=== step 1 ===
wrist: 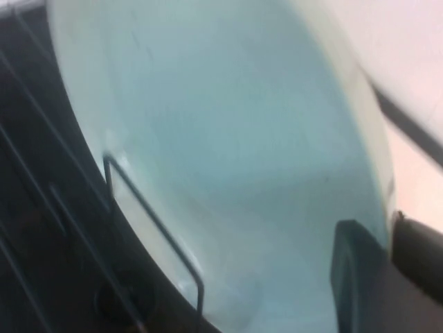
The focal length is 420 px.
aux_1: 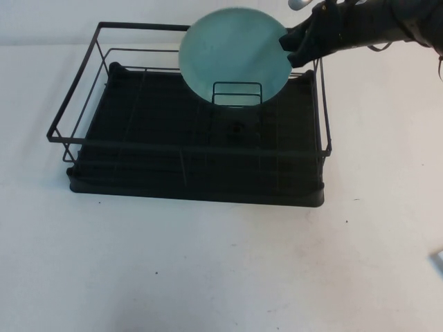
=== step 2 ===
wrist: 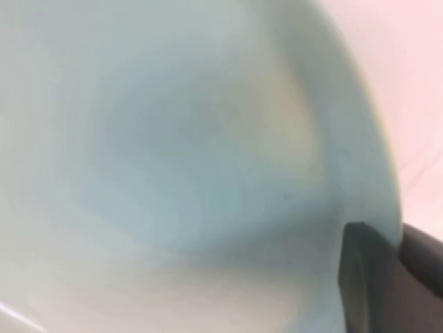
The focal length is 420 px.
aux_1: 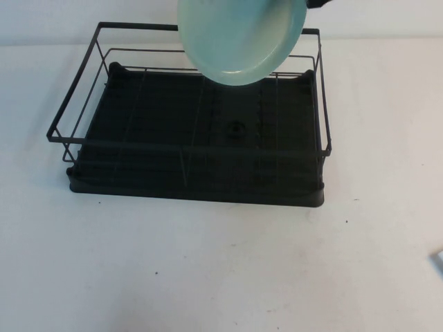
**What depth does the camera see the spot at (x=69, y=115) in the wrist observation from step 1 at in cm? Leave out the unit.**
34.2

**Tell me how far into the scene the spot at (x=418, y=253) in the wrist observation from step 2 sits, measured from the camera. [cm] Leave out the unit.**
9.7

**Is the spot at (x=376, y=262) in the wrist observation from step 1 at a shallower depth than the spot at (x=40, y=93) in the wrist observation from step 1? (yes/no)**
yes

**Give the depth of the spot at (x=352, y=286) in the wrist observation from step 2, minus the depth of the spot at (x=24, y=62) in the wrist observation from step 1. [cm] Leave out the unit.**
-26.2

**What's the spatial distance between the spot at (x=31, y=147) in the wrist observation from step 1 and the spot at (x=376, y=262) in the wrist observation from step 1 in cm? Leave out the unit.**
29.3

